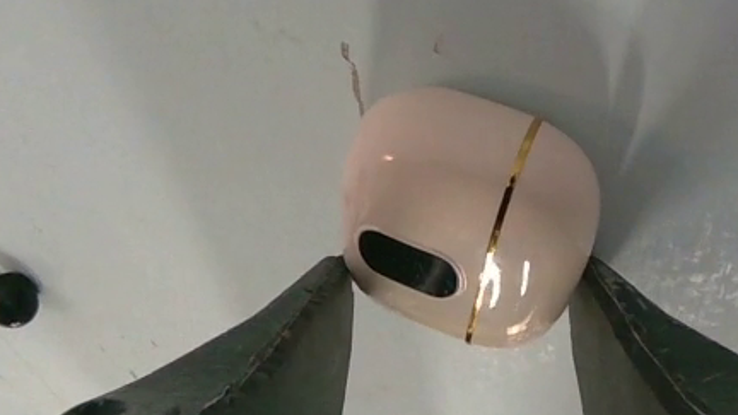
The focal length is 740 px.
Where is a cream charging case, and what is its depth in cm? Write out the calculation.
Position in the image: (472, 188)
Opposite edges: (344, 174), (587, 259)
Apparent size = sqrt((587 - 344)^2 + (259 - 174)^2) = 257 px
Real size ≈ 4.4 cm
Depth = focal length * real size / apparent size = 740 * 4.4 / 257 = 12.7 cm
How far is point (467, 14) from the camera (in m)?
0.116
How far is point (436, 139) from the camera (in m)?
0.118
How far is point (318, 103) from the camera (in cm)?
14.2
